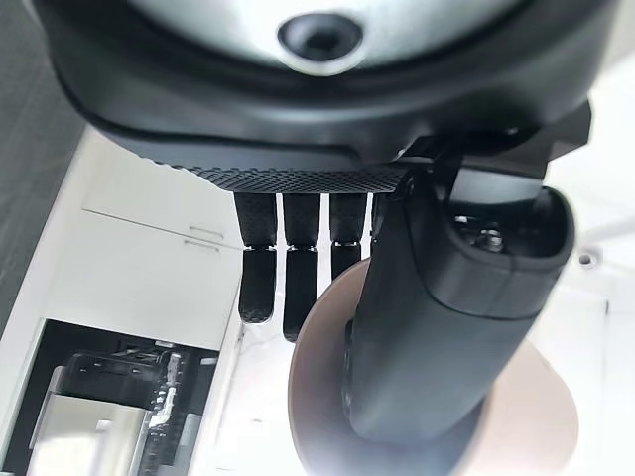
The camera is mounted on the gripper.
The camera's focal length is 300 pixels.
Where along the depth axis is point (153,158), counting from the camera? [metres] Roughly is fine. 0.07 metres
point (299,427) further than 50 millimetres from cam yes
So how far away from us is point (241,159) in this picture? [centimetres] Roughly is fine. 6 centimetres
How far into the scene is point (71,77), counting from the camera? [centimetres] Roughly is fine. 5 centimetres
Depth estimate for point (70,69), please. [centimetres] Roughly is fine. 5 centimetres
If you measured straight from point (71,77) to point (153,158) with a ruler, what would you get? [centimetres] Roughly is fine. 2 centimetres
